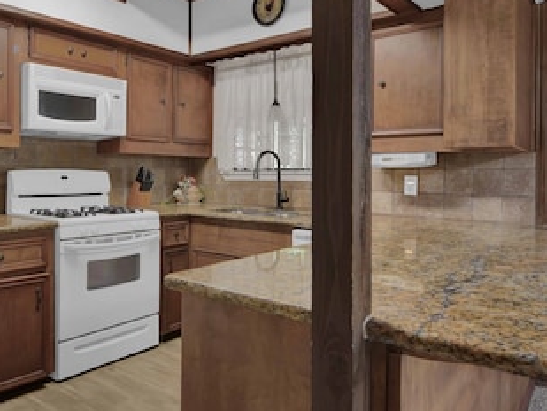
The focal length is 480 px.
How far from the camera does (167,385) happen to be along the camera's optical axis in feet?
8.48

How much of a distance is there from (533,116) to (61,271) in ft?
8.58

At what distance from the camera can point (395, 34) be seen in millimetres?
2830

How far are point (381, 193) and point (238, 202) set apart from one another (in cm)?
117

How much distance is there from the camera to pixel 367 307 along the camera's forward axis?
36.2 inches

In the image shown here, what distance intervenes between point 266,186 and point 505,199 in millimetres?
1589

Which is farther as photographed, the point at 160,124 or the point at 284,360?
the point at 160,124

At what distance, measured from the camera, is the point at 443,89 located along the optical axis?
2693 mm

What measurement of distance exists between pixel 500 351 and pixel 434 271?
596mm

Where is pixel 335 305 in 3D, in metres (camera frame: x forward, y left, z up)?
(0.86, -0.10, -0.17)

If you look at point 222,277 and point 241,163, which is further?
point 241,163

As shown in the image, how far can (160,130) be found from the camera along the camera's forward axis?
11.5 feet

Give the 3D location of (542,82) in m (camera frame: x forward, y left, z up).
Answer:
(2.81, -1.37, 0.66)

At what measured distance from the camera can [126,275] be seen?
2.89 metres

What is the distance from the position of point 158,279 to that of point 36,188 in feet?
3.22

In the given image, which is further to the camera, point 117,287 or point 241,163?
point 241,163

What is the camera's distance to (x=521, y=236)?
91.1 inches

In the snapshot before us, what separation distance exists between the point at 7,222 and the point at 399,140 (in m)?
2.19

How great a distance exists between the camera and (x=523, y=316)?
1023 millimetres

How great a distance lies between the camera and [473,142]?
2.48 m

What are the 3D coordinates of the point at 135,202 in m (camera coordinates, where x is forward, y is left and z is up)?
(3.48, 1.04, 0.02)

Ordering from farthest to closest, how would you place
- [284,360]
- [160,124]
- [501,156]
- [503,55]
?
[160,124]
[501,156]
[503,55]
[284,360]

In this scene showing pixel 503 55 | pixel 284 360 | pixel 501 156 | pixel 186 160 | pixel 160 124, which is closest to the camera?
pixel 284 360
